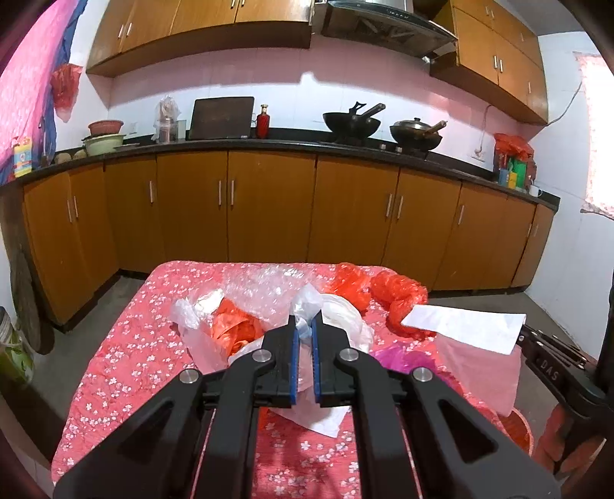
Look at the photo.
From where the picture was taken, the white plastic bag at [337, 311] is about 11.2 centimetres away.
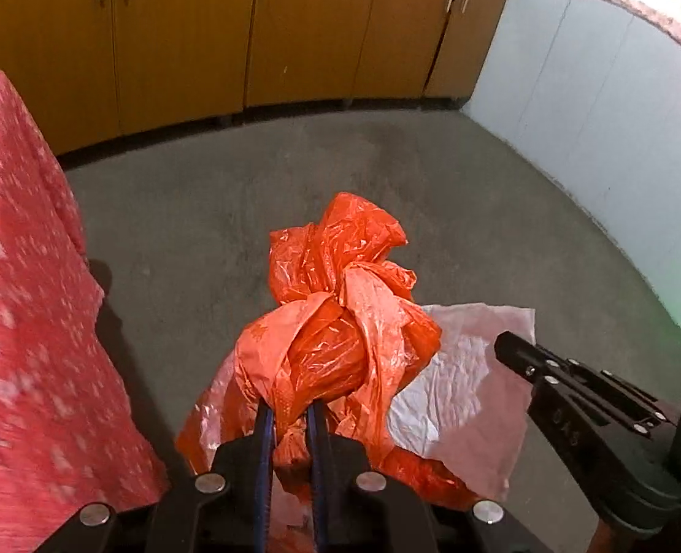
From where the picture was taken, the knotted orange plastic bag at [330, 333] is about 11.5 centimetres away.
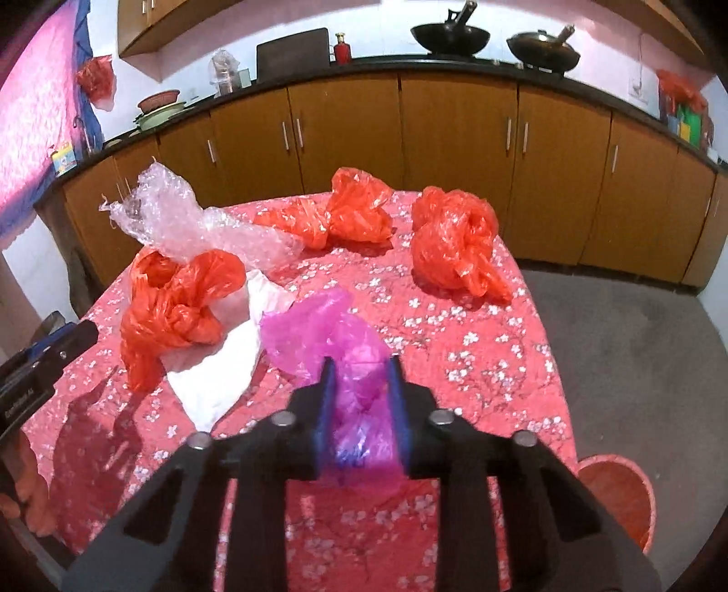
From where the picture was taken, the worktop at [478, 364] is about 17.1 centimetres away.
